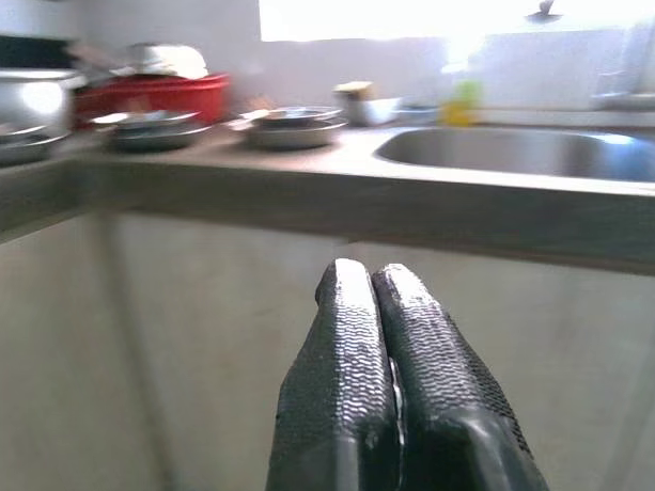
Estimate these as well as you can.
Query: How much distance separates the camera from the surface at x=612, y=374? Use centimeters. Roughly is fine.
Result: I'd say 52 centimeters.
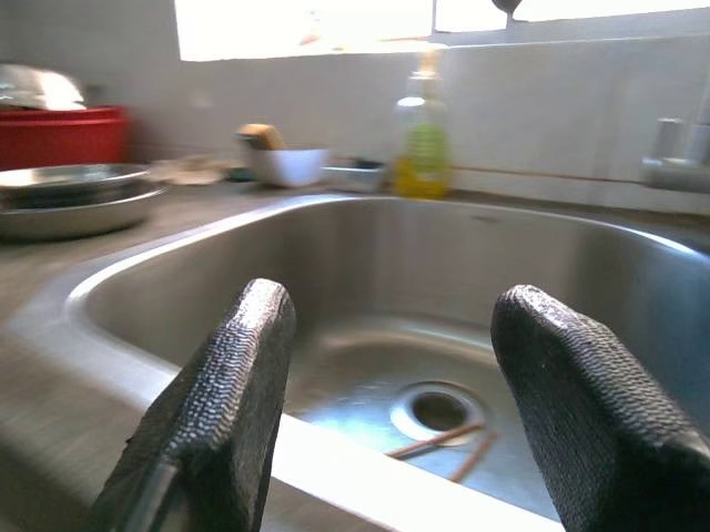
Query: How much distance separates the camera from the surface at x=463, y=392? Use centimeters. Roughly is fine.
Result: I'd say 53 centimeters.
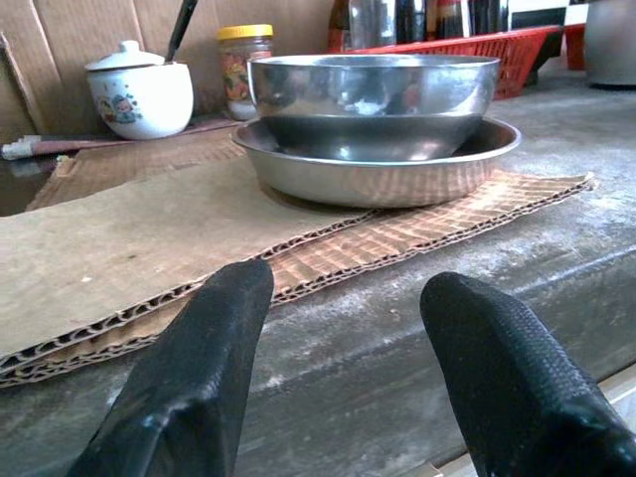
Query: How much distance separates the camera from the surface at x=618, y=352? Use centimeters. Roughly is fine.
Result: I'd say 20 centimeters.
